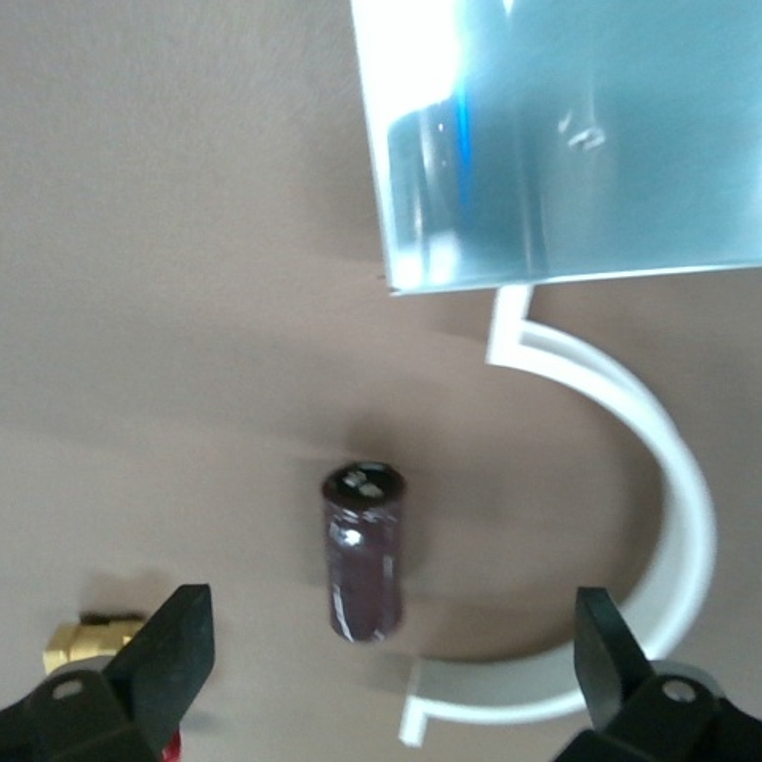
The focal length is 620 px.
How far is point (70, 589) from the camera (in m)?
0.27
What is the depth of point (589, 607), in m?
0.14
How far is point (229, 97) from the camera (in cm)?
18.3
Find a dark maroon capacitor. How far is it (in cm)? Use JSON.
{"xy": [364, 546], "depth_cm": 21.5}
